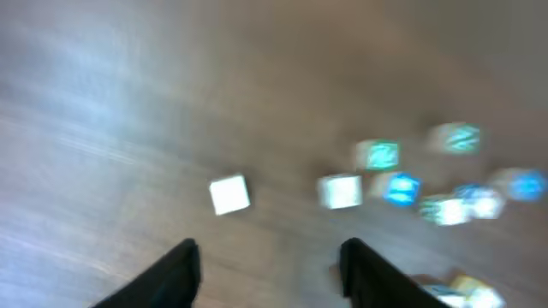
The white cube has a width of 3.6 cm.
